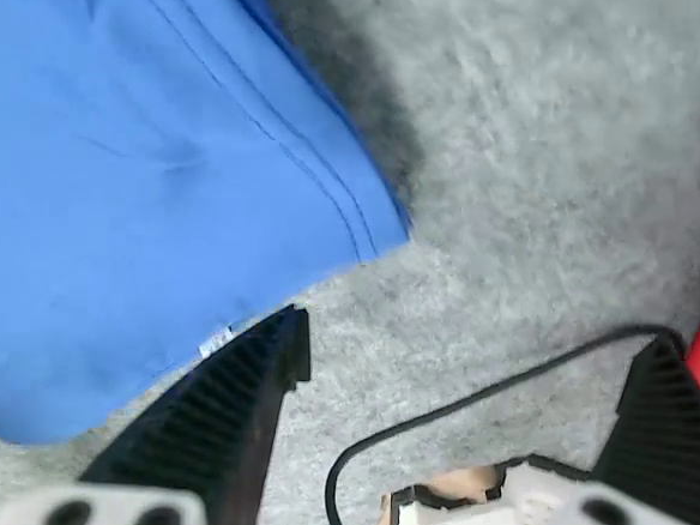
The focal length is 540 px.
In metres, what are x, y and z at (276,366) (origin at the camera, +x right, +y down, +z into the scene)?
(-0.015, 0.021, 0.112)

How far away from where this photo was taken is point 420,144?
159 millimetres

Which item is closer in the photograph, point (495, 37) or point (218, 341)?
point (495, 37)

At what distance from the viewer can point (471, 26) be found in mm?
140

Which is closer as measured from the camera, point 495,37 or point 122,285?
point 495,37

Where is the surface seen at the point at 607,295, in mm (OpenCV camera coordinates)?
(88, 11, 188)

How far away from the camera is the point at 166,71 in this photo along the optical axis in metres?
0.144

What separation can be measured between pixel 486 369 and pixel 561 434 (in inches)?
1.97

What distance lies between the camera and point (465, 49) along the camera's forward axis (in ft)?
0.469

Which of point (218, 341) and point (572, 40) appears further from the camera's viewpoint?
point (218, 341)

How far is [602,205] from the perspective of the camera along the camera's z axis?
0.168m

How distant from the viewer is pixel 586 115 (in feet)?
0.500

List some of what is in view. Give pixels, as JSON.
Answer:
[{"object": "black cable", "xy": [472, 399]}]

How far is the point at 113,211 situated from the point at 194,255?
2.9cm

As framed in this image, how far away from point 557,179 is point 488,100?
0.034m

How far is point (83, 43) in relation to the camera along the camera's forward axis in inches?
5.59

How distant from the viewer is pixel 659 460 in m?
0.086

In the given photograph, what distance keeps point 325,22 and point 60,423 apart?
202mm
